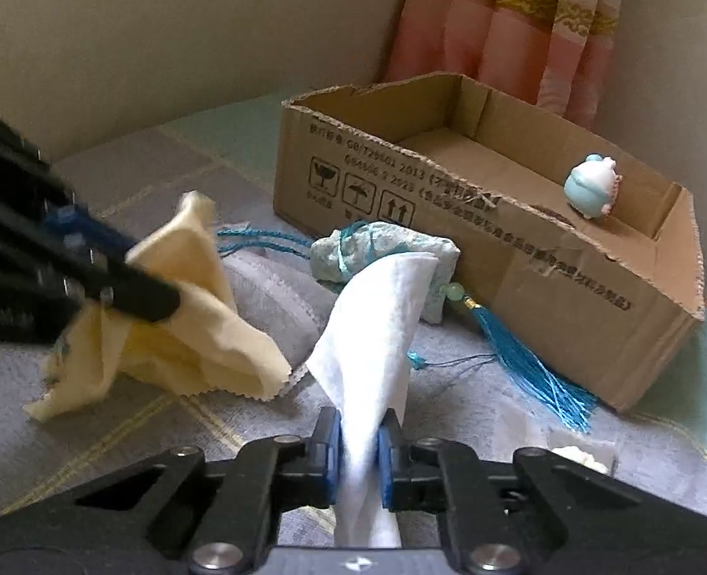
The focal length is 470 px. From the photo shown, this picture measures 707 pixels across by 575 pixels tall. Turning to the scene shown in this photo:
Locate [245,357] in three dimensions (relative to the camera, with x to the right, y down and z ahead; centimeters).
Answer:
(-4.2, 2.7, 17.8)

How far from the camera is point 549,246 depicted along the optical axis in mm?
205

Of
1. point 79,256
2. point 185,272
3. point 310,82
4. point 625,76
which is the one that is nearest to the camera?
point 79,256

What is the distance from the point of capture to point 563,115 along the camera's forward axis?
2.238 feet

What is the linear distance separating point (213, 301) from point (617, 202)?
0.379 meters

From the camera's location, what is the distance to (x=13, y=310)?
3.75 inches

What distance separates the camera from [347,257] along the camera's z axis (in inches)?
9.74

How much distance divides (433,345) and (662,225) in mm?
294

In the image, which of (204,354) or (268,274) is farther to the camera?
(268,274)

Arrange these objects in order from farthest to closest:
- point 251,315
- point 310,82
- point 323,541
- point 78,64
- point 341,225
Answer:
point 310,82
point 78,64
point 341,225
point 251,315
point 323,541

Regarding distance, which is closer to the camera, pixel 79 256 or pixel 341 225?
pixel 79 256

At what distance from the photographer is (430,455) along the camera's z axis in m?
0.099

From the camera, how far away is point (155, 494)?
6.9 centimetres

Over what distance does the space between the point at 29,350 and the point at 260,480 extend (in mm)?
177

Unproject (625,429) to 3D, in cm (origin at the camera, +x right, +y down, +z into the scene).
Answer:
(14.7, 7.5, 21.5)

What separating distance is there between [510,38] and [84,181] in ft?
1.952

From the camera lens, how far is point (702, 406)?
0.238 meters

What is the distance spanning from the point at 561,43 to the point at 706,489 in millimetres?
629

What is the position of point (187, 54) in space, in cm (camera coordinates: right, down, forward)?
(-16.2, -23.0, 40.1)

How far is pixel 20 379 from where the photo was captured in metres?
0.173

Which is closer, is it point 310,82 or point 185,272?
point 185,272

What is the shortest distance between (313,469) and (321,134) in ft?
0.651

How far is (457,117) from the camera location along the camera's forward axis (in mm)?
443
